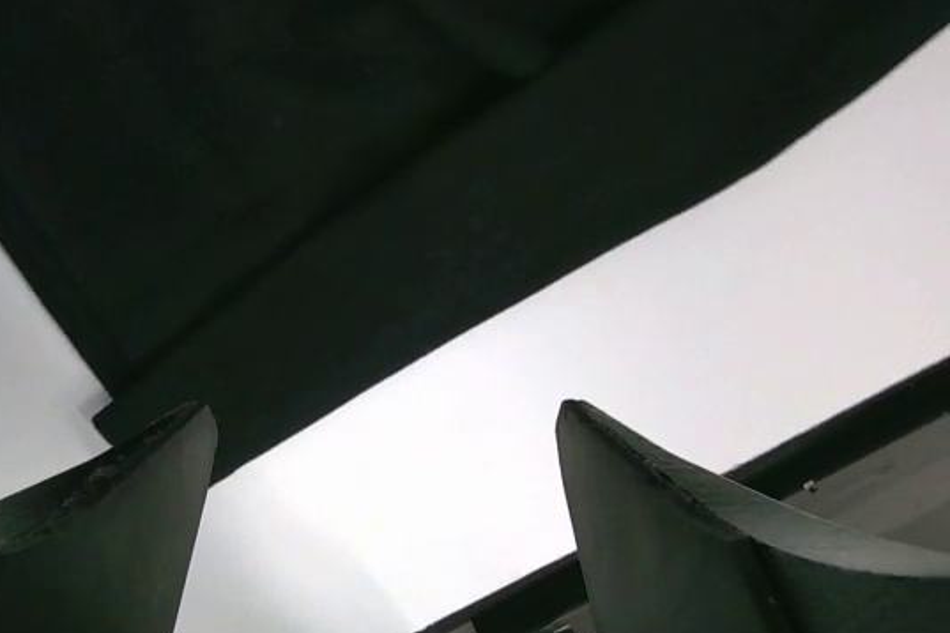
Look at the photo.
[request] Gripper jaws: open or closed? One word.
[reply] Open
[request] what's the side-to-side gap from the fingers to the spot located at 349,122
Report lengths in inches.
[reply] Left by 0.3 in
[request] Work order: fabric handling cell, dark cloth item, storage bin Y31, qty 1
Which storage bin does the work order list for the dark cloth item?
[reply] The work order lists storage bin Y31.
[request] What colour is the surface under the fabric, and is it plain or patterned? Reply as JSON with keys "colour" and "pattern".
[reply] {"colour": "white", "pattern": "plain"}
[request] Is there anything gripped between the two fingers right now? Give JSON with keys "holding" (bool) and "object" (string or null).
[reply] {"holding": false, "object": null}
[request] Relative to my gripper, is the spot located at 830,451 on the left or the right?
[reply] Right
